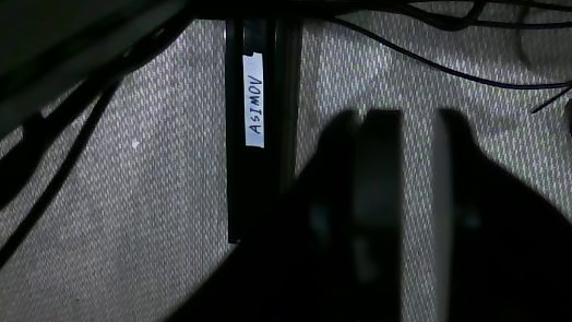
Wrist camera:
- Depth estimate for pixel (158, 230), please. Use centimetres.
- 74.4 centimetres
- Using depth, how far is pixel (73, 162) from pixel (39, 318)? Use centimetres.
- 26.4 centimetres
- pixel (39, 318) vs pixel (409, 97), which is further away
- pixel (39, 318)
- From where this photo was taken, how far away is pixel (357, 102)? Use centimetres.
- 59.9 centimetres
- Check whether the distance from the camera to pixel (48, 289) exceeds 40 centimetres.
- yes
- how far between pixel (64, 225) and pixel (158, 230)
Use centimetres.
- 10.9 centimetres
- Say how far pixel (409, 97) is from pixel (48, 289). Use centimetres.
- 52.8 centimetres
